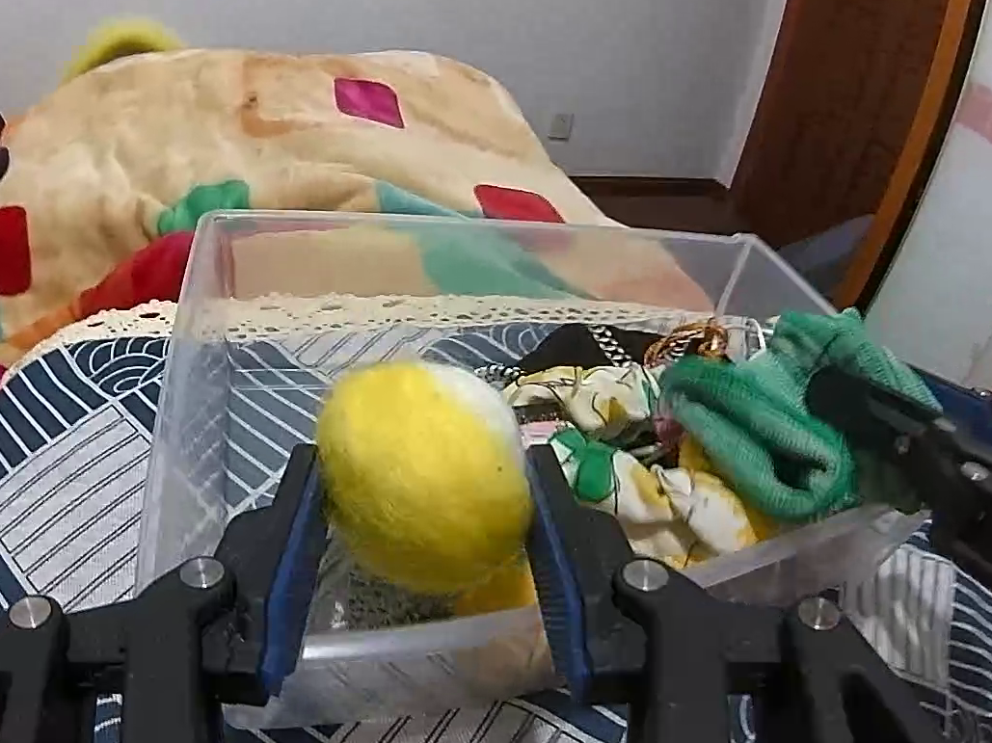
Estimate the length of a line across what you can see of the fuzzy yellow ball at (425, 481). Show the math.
Real span ~ 4.7 cm
Edge pixels: (402, 362), (447, 594)
Span in the image = sqrt((447 - 402)**2 + (594 - 362)**2) = 236 px
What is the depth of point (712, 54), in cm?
181.7
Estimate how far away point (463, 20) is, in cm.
145.4
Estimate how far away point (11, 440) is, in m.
0.188
